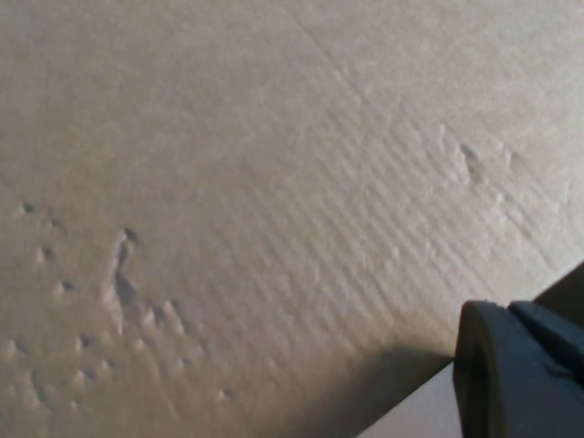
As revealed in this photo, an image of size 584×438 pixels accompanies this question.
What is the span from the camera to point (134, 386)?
0.349ft

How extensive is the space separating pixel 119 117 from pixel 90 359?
5.8 centimetres

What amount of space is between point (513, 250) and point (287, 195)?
58mm

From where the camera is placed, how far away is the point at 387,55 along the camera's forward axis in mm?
161

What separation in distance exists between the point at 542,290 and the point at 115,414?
0.332ft

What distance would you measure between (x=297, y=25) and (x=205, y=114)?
0.043 m

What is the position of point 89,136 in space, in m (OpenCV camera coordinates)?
(-0.046, -0.020, 0.129)

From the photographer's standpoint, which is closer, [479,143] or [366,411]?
[366,411]

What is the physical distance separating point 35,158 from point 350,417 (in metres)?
0.088

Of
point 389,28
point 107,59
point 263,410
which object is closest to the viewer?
point 263,410

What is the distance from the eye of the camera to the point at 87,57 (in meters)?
0.139

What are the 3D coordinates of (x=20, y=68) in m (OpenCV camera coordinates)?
(-0.064, -0.037, 0.133)

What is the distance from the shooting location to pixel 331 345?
0.386ft

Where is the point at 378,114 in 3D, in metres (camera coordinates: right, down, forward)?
(0.024, -0.030, 0.150)

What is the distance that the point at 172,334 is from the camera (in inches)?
4.41

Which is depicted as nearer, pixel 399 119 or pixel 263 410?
pixel 263 410

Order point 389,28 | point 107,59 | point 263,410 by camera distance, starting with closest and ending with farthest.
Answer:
point 263,410, point 107,59, point 389,28

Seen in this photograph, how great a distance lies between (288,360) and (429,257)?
0.142ft

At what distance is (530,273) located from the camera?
0.137 meters

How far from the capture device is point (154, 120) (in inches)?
5.29

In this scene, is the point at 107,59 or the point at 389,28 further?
the point at 389,28

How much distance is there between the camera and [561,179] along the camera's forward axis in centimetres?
15.4

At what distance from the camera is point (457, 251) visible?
0.135 metres
